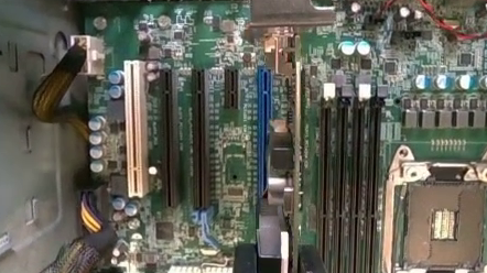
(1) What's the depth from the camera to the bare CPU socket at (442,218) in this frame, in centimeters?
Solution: Maybe 27.5 cm.
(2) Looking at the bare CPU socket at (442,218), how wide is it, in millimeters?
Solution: That'd be about 49 mm.
